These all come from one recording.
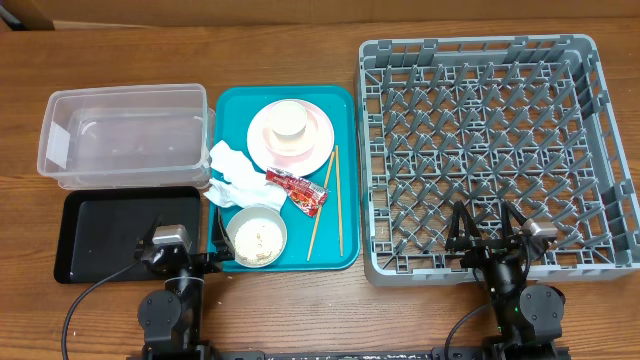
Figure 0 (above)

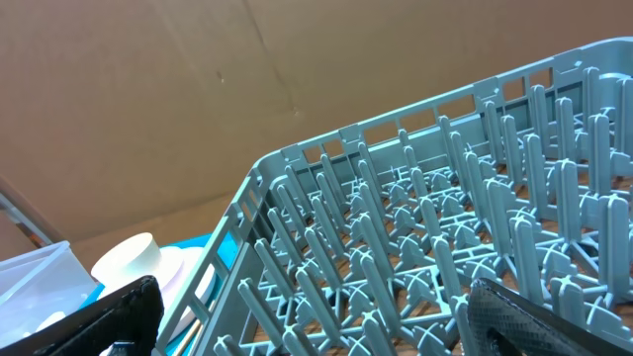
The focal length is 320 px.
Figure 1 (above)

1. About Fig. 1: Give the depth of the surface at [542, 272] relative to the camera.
9.9 in.
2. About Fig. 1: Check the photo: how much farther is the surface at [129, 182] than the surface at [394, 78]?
8.0 in.
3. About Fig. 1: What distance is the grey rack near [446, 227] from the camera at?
13.0 in.
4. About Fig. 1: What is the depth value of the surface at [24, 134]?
28.7 in.
